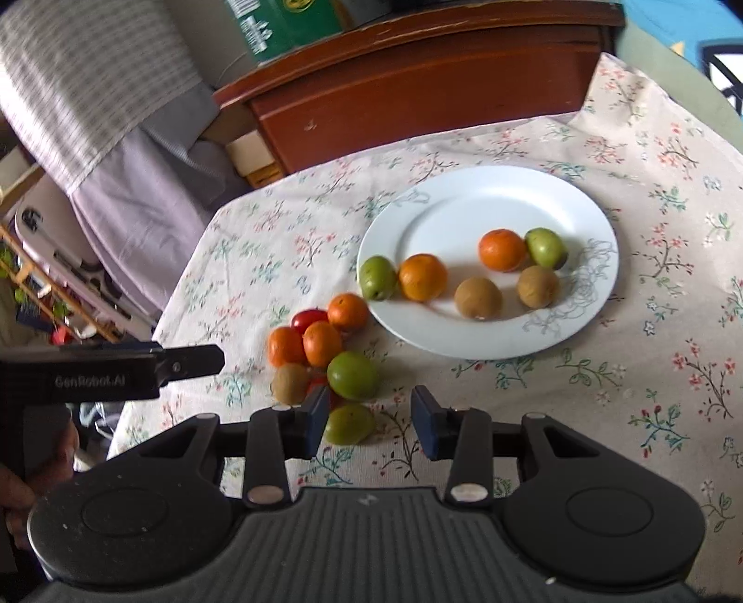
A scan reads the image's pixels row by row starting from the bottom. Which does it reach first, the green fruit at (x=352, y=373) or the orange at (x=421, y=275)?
The green fruit
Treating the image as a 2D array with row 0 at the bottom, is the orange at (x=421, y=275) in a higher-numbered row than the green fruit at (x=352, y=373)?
Yes
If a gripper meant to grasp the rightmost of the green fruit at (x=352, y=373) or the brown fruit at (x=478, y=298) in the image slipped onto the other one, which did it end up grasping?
The green fruit
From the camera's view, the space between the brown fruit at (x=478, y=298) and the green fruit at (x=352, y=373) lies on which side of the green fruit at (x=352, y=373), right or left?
Right
